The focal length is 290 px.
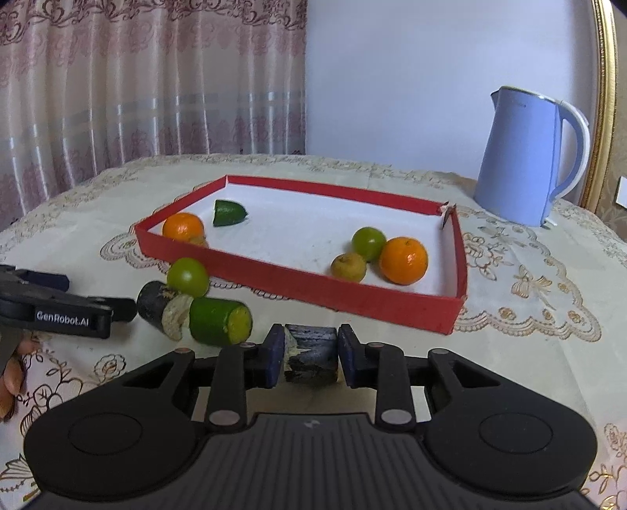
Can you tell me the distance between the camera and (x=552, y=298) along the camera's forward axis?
9.12 inches

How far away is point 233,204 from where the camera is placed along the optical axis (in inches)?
12.93

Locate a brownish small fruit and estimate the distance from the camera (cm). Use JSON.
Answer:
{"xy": [349, 267], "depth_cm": 23.4}

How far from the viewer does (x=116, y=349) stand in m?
0.171

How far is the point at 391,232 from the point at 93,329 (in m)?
0.303

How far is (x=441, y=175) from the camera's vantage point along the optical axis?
59.5cm

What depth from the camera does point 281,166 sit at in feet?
1.875

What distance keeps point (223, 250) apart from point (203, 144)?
860mm

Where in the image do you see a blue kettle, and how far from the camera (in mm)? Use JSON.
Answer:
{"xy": [525, 157], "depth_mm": 357}

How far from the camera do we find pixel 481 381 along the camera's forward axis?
6.9 cm

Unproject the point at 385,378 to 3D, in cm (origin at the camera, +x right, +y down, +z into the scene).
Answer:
(2.0, 3.2, 7.3)

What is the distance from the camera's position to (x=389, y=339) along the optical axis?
198 millimetres

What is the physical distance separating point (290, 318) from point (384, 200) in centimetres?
20.9

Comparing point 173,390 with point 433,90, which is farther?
point 433,90

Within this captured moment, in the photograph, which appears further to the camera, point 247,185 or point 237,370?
point 247,185

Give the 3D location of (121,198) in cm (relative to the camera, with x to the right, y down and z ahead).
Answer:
(-34.0, -11.3, 44.0)

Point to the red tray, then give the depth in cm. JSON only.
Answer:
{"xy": [306, 283], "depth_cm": 21.5}

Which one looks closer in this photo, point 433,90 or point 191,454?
point 191,454

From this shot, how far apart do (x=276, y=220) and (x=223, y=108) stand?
872 millimetres

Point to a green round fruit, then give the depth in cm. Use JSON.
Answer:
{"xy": [368, 243], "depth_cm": 26.1}

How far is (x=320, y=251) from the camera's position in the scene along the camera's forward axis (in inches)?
11.57
